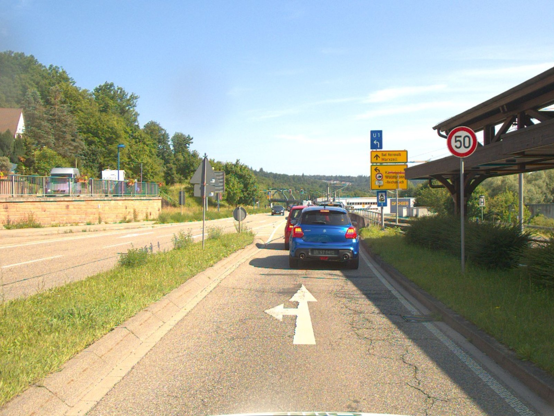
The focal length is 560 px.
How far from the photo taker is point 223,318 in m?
7.43

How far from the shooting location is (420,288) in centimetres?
955

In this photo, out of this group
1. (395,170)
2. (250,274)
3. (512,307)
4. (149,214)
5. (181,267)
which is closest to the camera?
(512,307)

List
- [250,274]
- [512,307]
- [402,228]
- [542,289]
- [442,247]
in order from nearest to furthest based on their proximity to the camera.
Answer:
1. [512,307]
2. [542,289]
3. [250,274]
4. [442,247]
5. [402,228]

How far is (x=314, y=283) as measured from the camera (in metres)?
10.7

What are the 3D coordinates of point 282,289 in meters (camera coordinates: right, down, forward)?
(0.09, 1.39, 10.04)

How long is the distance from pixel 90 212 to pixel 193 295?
25.5 metres

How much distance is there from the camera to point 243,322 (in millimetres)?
7189

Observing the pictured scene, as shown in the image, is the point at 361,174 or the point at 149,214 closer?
the point at 361,174

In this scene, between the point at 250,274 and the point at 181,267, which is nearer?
the point at 181,267

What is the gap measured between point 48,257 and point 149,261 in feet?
15.0

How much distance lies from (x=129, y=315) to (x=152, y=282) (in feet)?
8.11

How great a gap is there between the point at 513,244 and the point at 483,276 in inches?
84.7

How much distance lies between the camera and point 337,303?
8.61m

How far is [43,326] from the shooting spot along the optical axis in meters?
5.95

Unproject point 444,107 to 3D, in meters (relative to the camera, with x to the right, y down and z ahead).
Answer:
(3.39, -1.92, 11.23)

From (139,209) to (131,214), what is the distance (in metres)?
1.82

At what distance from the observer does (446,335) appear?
6.54 metres

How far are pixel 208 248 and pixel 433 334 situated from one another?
9.59 metres

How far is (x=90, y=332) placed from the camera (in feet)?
18.3

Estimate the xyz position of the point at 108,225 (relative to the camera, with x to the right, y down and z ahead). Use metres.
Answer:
(-9.09, 0.89, 30.33)

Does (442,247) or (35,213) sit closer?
(442,247)

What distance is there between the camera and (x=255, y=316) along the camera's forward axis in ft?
24.7
